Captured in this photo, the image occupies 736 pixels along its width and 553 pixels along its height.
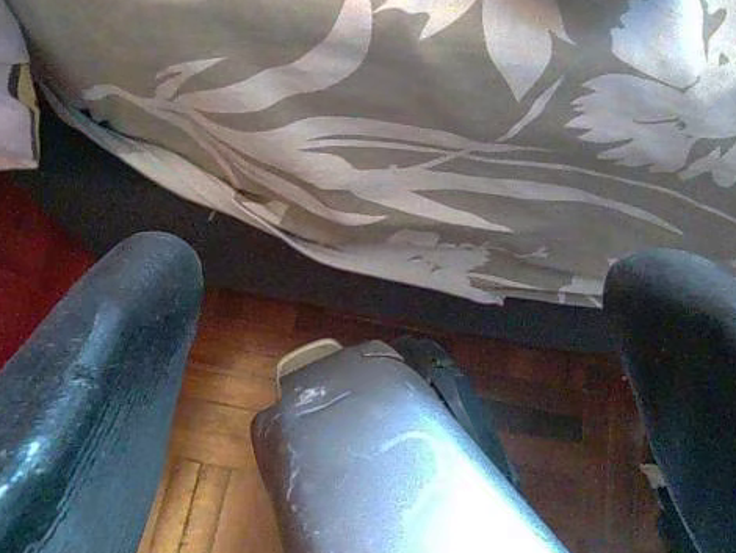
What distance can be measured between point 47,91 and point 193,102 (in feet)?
0.28

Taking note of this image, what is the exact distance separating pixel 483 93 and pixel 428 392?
11.1 cm

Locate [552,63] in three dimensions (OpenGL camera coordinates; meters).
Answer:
(0.064, 0.075, -0.216)

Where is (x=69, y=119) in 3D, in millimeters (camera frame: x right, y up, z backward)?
(-152, 80, -311)

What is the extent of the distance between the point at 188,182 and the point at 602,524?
456mm

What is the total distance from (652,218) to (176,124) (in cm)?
22.2

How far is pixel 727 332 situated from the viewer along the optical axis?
2.89 inches

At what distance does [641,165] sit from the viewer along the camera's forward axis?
251 millimetres

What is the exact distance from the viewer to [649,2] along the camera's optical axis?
203 mm

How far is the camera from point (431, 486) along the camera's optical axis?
0.521 ft

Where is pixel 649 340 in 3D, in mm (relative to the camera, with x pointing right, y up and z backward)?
(40, -9, -91)

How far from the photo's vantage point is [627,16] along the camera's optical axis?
204 mm

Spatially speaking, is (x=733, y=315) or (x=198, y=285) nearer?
(x=733, y=315)

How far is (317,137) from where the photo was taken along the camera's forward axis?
0.27 metres

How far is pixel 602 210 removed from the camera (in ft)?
0.94

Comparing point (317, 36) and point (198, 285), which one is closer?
point (198, 285)

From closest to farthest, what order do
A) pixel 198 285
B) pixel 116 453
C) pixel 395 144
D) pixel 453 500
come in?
pixel 116 453, pixel 198 285, pixel 453 500, pixel 395 144

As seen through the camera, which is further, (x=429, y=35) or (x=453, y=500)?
(x=429, y=35)

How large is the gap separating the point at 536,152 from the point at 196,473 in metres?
0.43

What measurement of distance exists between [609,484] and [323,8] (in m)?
0.50

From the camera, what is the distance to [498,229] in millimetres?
314

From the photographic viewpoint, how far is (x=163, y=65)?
0.803 ft

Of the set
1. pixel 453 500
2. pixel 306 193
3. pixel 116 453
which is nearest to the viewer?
pixel 116 453
